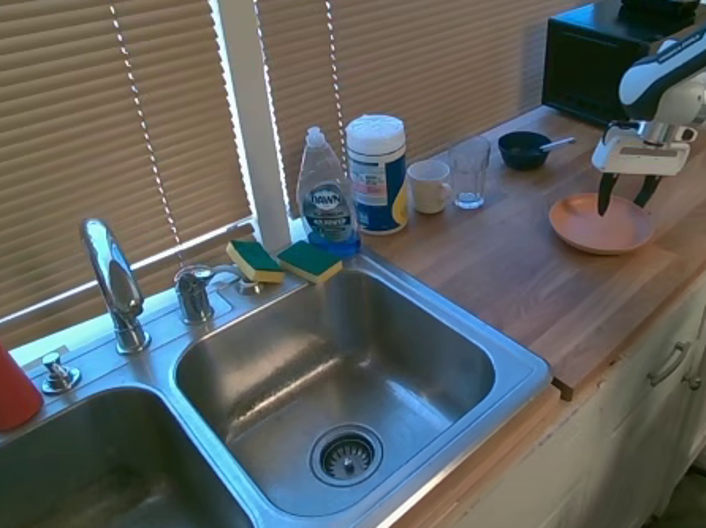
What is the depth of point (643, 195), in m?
1.238
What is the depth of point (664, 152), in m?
1.188
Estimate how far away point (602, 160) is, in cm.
114.0
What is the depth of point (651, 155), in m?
1.177
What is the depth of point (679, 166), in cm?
121.8
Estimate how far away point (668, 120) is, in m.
1.024
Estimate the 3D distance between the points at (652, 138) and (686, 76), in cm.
21.8
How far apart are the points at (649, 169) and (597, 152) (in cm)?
12.1
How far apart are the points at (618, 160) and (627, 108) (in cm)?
15.6
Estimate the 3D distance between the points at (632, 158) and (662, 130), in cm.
7.5
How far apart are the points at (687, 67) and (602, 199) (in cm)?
35.9
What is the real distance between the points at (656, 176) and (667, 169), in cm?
2.3
